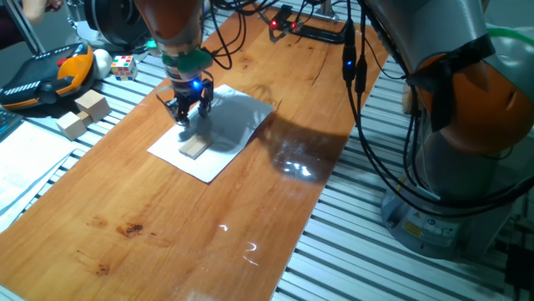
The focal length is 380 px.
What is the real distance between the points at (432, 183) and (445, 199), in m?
0.03
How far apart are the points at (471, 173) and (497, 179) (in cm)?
4.8
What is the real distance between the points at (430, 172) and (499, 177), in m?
0.11
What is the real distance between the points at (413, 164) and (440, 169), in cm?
5.2
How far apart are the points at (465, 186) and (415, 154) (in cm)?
10.1
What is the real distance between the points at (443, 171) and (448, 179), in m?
0.01
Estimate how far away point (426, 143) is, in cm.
69.5
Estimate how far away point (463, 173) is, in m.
0.65
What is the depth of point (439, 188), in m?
0.67
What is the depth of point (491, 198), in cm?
66.3
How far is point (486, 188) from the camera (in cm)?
65.0
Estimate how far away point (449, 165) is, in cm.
66.2
